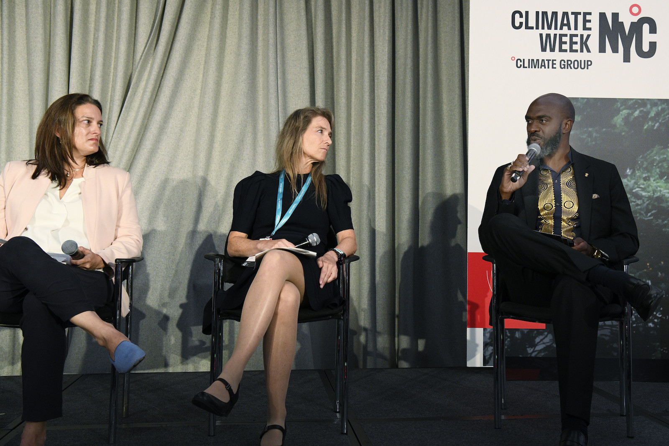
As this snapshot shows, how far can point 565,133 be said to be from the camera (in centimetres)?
264

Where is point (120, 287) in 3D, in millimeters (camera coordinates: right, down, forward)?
(-784, 237, 2037)

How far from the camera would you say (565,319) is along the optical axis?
6.13ft

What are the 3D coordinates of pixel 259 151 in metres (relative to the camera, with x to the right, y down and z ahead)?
(-0.44, -0.42, 3.25)

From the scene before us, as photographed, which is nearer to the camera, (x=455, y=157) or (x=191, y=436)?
(x=191, y=436)

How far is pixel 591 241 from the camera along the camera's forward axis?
2252 millimetres

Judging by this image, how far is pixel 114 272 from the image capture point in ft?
6.97

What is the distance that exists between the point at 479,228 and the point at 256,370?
1.60m

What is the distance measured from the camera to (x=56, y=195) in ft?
7.40

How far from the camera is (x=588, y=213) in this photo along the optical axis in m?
2.31

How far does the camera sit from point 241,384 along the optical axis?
9.14ft

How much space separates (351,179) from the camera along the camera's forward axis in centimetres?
327

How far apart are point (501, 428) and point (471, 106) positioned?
75.4 inches

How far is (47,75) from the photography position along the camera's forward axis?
3156 mm

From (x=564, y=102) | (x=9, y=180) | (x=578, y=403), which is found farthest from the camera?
(x=564, y=102)

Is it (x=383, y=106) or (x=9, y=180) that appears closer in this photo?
(x=9, y=180)

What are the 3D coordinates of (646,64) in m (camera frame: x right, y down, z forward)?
(1.87, -0.95, 3.33)

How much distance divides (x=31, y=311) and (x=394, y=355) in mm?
2048

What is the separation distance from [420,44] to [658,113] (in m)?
1.47

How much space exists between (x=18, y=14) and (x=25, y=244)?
6.33 feet

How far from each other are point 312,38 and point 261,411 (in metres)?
2.13

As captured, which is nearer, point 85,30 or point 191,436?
point 191,436

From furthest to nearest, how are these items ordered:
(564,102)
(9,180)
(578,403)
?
(564,102), (9,180), (578,403)
